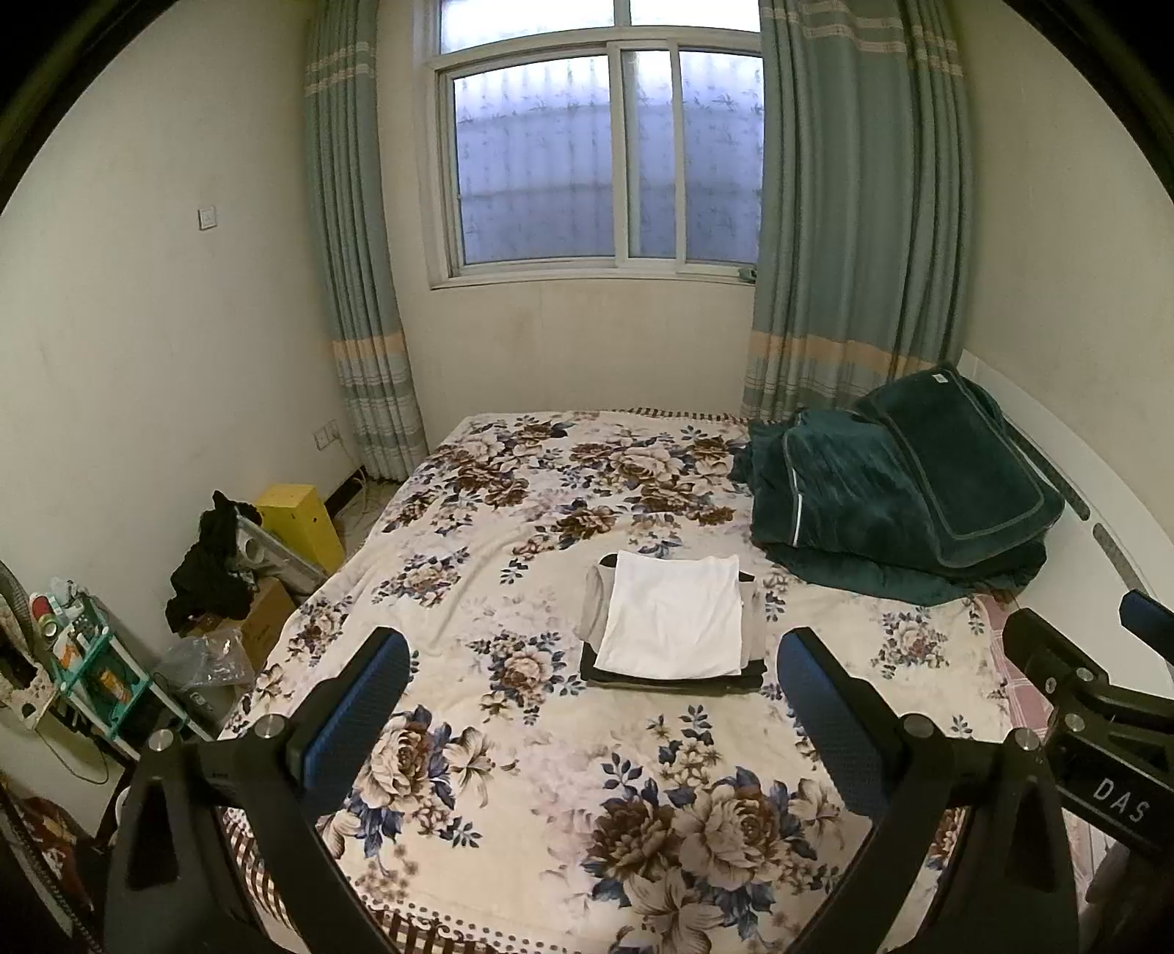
From this photo, how wide is the folded white garment at (x=672, y=615)?
A: 0.086 meters
B: 0.319 meters
C: 0.133 meters
D: 0.206 meters

D

Okay, the floral bedspread at (x=514, y=793) versus the yellow box at (x=298, y=518): which one's closer to the camera?
A: the yellow box
B: the floral bedspread

B

Guess how far the folded white garment at (x=672, y=615) is from the lens.
A: 0.096 meters
B: 0.666 meters
C: 0.183 meters
D: 0.349 meters

B

